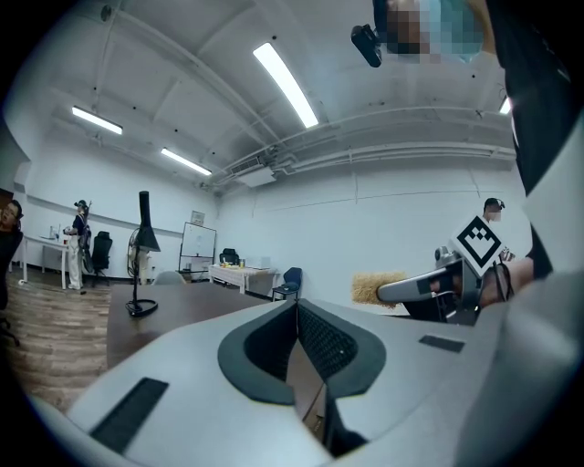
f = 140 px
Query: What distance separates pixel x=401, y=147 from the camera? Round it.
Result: 1.7 m
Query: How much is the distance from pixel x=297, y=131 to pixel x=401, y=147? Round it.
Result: 2.0 m
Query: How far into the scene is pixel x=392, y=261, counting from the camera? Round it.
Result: 2.0 m
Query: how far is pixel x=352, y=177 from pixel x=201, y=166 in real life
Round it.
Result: 3.3 m
